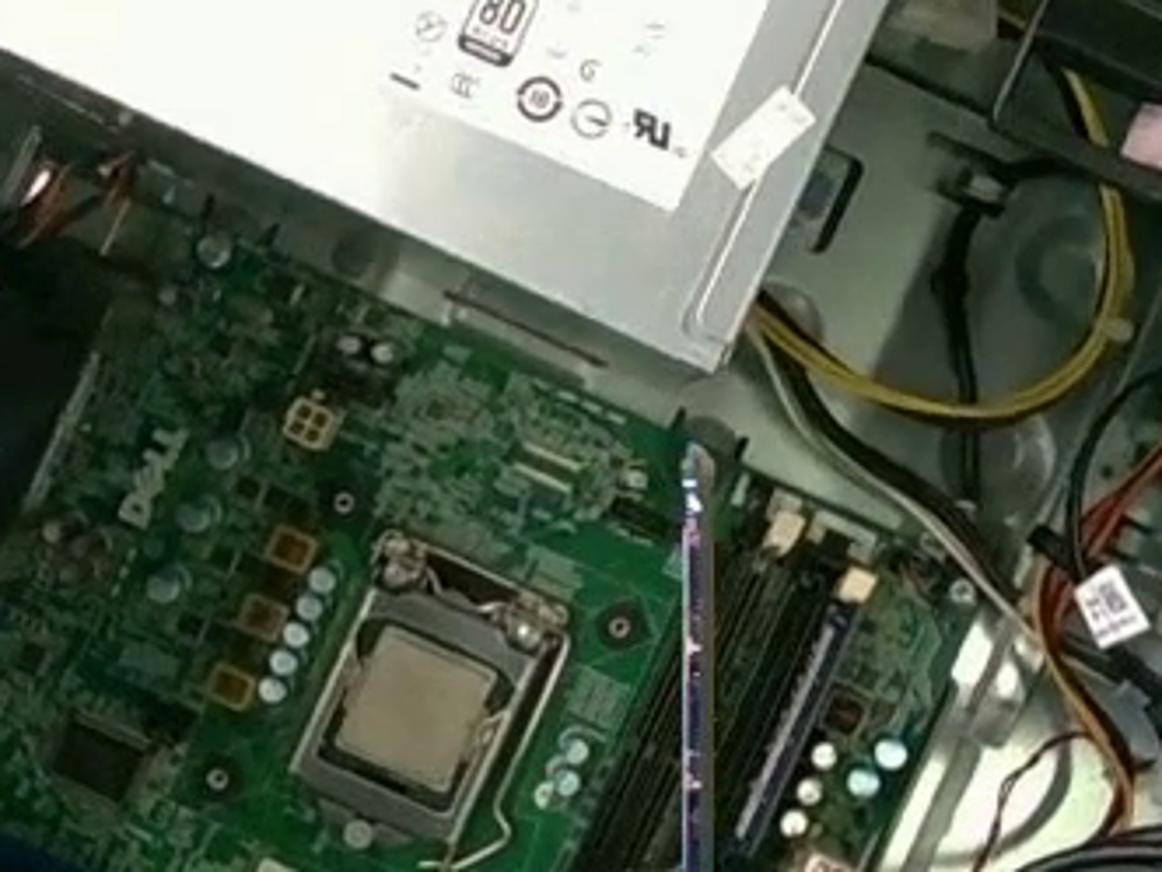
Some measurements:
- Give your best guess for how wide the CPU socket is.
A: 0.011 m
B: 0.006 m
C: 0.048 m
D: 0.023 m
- C
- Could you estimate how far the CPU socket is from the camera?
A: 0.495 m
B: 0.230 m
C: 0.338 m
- C
